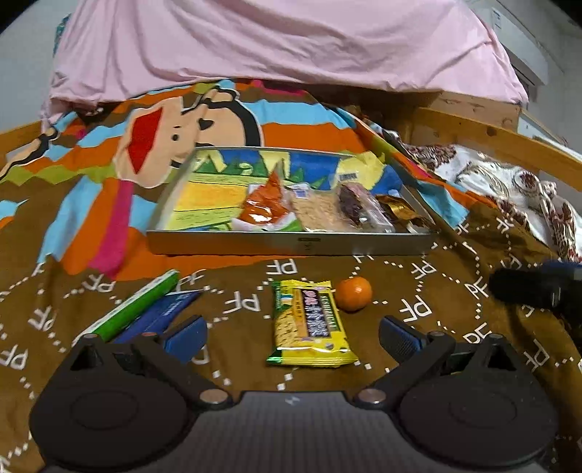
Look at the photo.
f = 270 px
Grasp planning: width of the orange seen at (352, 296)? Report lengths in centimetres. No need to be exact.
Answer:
Looks like 3cm.
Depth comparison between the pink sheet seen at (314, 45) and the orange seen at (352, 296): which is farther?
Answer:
The pink sheet is further away.
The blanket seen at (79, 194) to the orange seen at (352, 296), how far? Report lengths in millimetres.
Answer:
Best guess: 381mm.
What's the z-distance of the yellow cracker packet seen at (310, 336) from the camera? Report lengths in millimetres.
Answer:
Estimated at 180mm.
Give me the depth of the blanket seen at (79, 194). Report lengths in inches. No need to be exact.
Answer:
About 11in from the camera.
